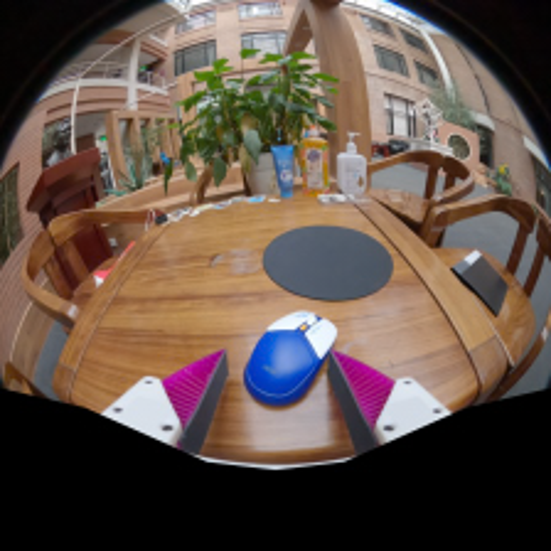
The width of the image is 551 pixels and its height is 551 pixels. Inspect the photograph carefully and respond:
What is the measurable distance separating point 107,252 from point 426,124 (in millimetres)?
7289

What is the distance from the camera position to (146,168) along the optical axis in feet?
8.573

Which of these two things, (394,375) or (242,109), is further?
(242,109)

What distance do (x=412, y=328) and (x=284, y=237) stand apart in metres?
0.277

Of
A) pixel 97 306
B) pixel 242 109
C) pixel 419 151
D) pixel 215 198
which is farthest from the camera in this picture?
pixel 215 198

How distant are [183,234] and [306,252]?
305 mm

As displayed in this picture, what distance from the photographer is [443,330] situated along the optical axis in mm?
196

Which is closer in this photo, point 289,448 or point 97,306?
point 289,448

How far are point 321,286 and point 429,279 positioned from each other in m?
0.176

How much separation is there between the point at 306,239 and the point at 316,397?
0.282 m

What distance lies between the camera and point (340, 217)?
0.464 m

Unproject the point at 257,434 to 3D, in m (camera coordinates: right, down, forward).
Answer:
(-0.016, 0.135, 0.144)

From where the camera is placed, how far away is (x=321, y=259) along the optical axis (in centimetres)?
33.7

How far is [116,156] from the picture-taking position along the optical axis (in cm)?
357.3

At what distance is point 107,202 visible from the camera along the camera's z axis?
2.115m

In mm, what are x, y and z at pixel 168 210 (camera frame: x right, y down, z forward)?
(-895, -538, 1580)

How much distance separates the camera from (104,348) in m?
0.218

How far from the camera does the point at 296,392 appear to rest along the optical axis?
0.524 ft

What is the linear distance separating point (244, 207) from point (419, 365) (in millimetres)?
547

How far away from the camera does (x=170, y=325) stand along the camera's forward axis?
0.252m

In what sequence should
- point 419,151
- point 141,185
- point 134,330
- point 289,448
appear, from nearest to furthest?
point 289,448
point 134,330
point 419,151
point 141,185

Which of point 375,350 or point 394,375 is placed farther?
point 375,350

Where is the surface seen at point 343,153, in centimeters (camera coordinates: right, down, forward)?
(20.3, -36.6, 55.4)
